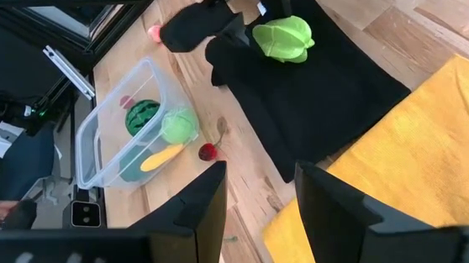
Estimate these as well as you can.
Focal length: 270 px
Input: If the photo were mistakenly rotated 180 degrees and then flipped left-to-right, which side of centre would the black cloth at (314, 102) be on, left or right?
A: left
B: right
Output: B: right
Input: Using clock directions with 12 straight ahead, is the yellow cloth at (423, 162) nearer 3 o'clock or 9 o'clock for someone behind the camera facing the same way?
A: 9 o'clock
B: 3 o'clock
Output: B: 3 o'clock
